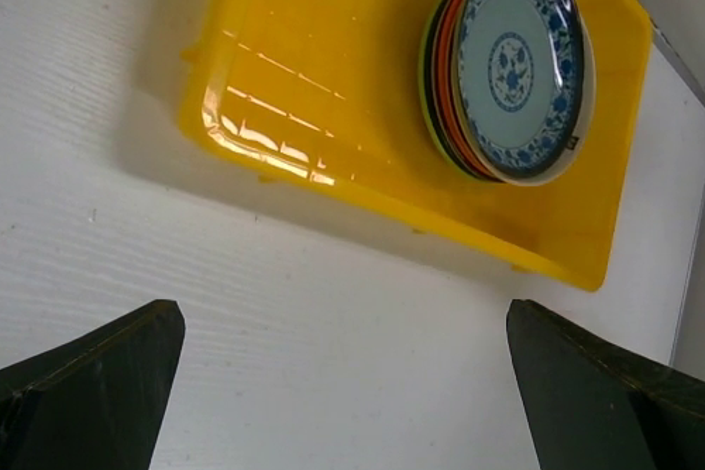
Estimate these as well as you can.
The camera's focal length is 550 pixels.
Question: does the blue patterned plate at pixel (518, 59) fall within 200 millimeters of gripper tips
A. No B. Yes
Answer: A

